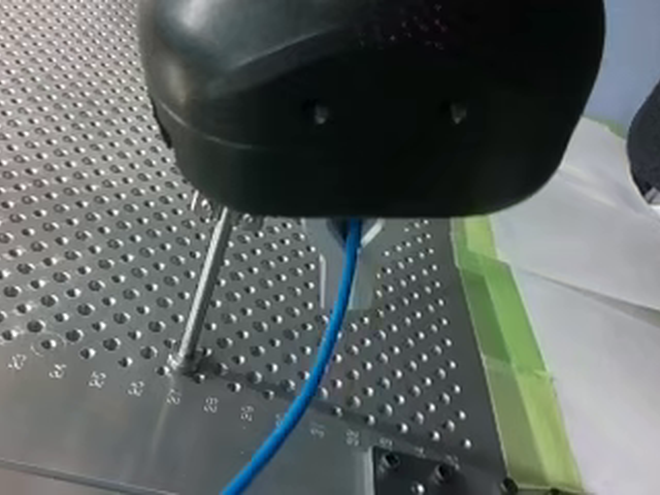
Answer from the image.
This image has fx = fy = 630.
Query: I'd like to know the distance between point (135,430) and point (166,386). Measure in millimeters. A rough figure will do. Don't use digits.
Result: thirty-one millimetres
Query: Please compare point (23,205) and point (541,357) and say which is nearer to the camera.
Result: point (23,205)
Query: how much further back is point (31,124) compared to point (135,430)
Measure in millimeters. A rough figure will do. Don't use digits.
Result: one hundred fifty-seven millimetres
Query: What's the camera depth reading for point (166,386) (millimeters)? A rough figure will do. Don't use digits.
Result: three hundred twenty-six millimetres
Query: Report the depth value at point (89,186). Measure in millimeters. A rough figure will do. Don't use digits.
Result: four hundred twenty-nine millimetres
